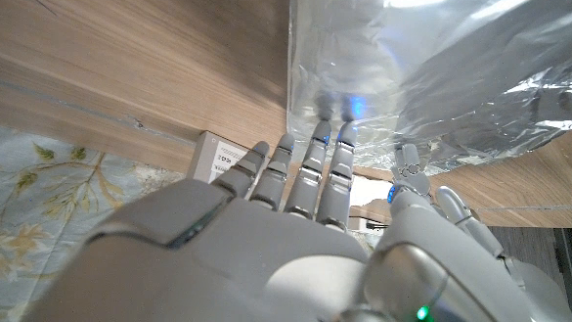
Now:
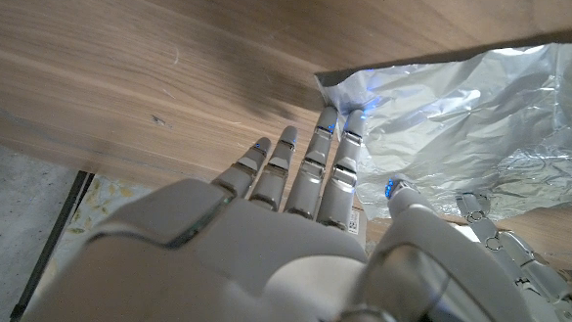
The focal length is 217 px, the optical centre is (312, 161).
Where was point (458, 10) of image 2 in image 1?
out of view
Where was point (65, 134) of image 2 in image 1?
out of view
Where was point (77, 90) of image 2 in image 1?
out of view
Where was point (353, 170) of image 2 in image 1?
moved
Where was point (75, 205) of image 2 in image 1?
out of view
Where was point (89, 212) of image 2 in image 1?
out of view
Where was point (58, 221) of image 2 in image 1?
out of view
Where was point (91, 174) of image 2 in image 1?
out of view
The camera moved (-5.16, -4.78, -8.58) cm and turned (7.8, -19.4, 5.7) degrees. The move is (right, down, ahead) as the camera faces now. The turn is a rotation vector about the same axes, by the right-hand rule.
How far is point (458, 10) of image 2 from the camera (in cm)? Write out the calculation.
In image 1: out of view, so can't triangulate
Depth by eye ≈ 10.0 cm
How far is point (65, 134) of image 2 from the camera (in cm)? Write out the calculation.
In image 1: out of view, so can't triangulate
Depth by eye ≈ 36.4 cm
